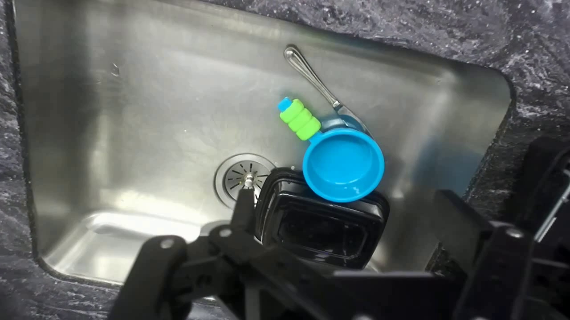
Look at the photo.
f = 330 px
Between the black container seen at (321,231) and the green ribbed handle seen at (301,119), the distance is 191 millimetres.
The steel sink seen at (133,111) and the surface at (188,213) differ in depth, and the closer of them is the steel sink seen at (133,111).
The distance between the camera and the black container seen at (321,231) comes out to 526 millimetres.
Relative to the camera, the green ribbed handle seen at (301,119) sits at a depth of 450 millimetres.
Judging by eye, the blue mug seen at (345,164) is 512 millimetres from the camera.
The distance from the blue mug seen at (345,164) to the knife seen at (311,78) is 145 millimetres.
Seen from the camera, the knife seen at (311,78) lies at a depth of 462 millimetres.
